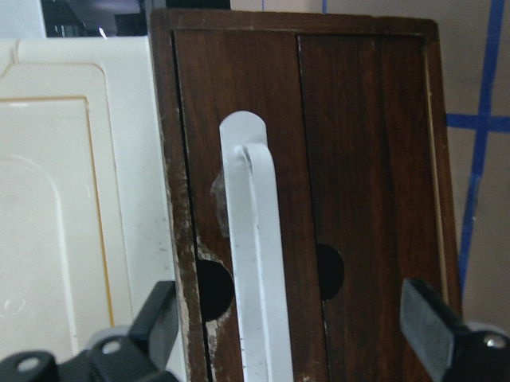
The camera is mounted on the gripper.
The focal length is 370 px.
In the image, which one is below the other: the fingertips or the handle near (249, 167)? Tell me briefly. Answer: The fingertips appear below the handle near (249, 167) in the image.
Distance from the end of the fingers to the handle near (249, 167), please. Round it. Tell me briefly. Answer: Around 7 cm, I'd say.
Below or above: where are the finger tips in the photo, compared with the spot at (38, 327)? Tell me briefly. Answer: In the photo, the finger tips are above the spot at (38, 327).
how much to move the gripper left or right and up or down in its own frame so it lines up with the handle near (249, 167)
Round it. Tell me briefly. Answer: Go 2 cm left and 4 cm up.
